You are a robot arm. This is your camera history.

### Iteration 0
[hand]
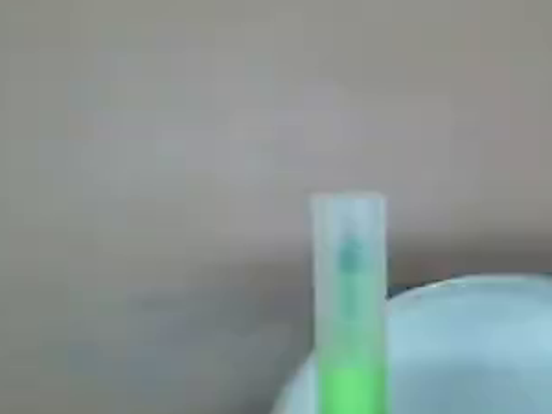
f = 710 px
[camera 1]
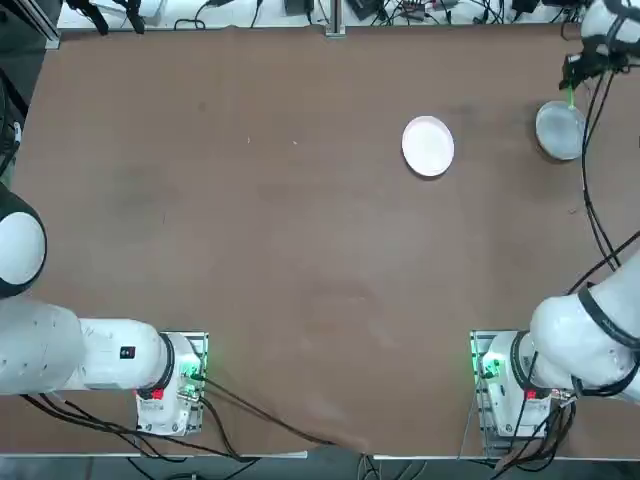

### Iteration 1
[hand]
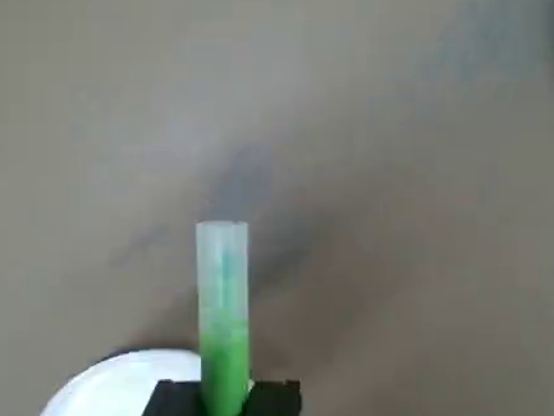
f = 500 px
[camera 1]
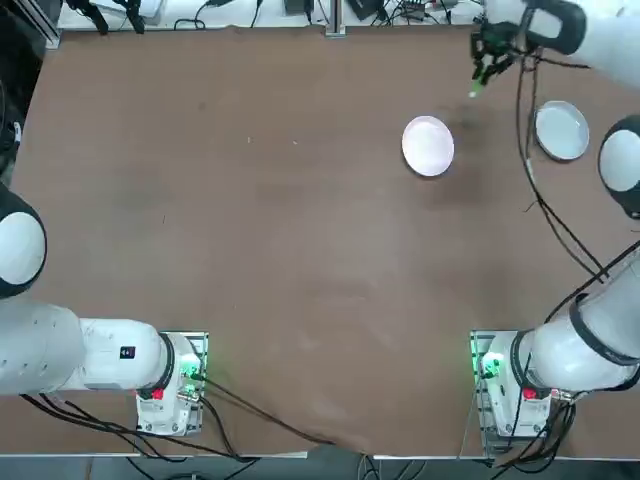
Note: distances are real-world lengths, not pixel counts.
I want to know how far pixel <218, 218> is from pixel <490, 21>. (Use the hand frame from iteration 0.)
14.0 centimeters
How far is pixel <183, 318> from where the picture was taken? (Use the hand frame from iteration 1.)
33.7 centimeters
